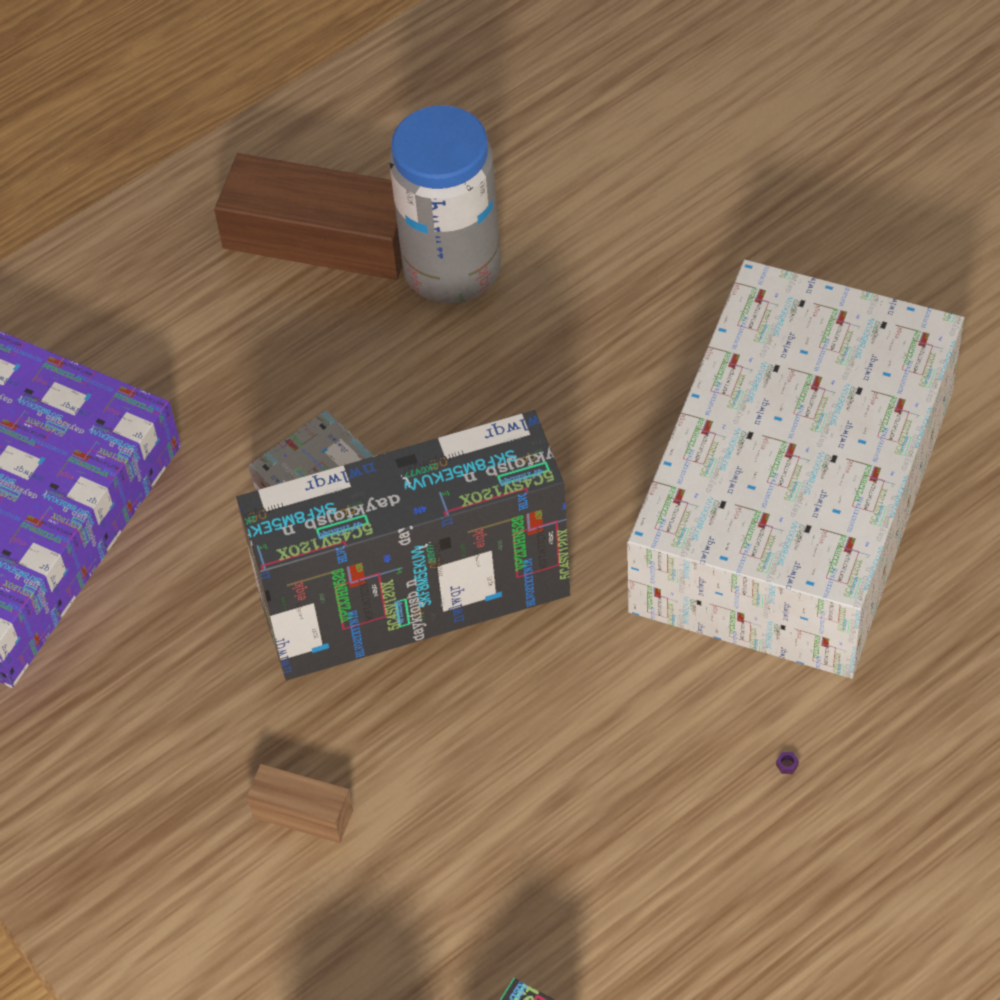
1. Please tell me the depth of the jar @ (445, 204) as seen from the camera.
1.89 m.
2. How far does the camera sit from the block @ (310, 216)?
1.98 m.
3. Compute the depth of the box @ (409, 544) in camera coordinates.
1.73 m.
